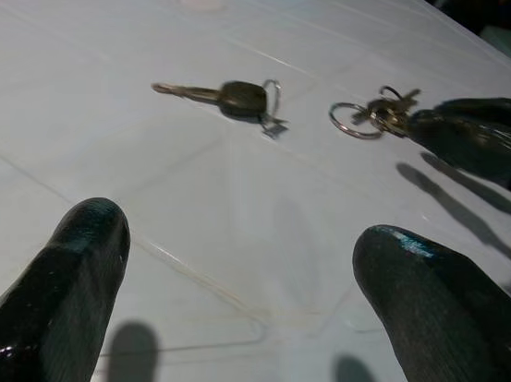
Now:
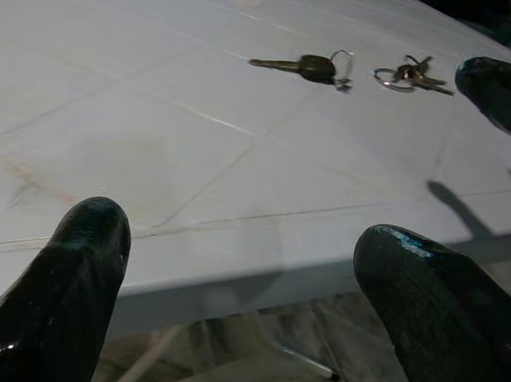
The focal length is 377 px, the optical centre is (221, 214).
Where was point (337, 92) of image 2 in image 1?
[260, 136]
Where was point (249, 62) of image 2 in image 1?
[154, 87]
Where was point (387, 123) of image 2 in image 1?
[316, 189]
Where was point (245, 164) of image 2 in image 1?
hidden
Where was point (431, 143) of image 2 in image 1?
hidden
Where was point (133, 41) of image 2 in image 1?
[4, 51]
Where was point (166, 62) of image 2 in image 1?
[29, 83]
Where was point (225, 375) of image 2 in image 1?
out of view
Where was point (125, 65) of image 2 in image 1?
out of view
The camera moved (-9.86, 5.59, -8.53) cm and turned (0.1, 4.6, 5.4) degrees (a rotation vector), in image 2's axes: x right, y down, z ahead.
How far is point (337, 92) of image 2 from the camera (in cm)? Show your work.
Match in image 1: (260, 136)
Lens distortion: small
With the camera's turn undone = (260, 136) rotated by (-0.1, -4.6, -5.4) degrees = (222, 135)
Disparity in x = 222 − 337 = -115 px
Pixels from centre = 222 − 221 = 1 px
Depth = (focal length × move right − pixels from centre × move ahead) / disparity = (377 × (-9.86) − 1 × (-8.53)) / (-115) = (-3717.22 − (-8.53)) / (-115) = -3708.69 / (-115) = 32.2 cm
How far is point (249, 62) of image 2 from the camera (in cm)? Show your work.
Match in image 1: (154, 87)
Lens distortion: small
With the camera's turn undone = (154, 87) rotated by (-0.1, -4.6, -5.4) degrees = (110, 94)
Disparity in x = 110 − 249 = -139 px
Pixels from centre = 110 − 221 = -111 px
Depth = (focal length × move right − pixels from centre × move ahead) / disparity = (377 × (-9.86) − (-111) × (-8.53)) / (-139) = (-3717.22 − 946.83) / (-139) = -4664.05 / (-139) = 33.6 cm
